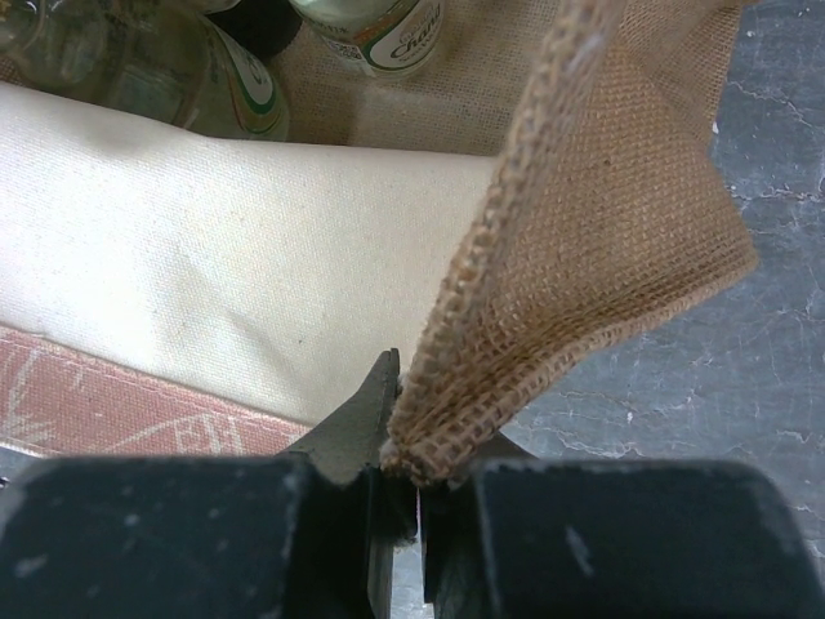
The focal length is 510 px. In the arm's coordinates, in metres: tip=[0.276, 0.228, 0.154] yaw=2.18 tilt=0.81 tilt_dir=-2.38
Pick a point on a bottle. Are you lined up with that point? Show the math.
Bottle: pixel (150, 58)
Going straight down, the gripper lands at: (447, 317)
Offset right in the image ≈ -0.095 m
Offset up in the image ≈ 0.103 m
Image right, in the arm's axes = (cos(yaw), sin(yaw)) = (cos(2.18), sin(2.18)) = (-0.572, 0.820)
Image up, in the arm's axes = (-sin(yaw), cos(yaw)) = (-0.820, -0.572)
Move = offset right × image right + offset up × image up = -0.095 × (-0.572, 0.820) + 0.103 × (-0.820, -0.572) = (-0.030, -0.137) m
Goal = tip + move = (0.276, 0.228) + (-0.030, -0.137) = (0.246, 0.091) m
Distance to move = √((-0.030)² + (-0.137)²) = 0.140 m
Lined up (within 0.02 m)? 0.140 ≥ 0.02, so no
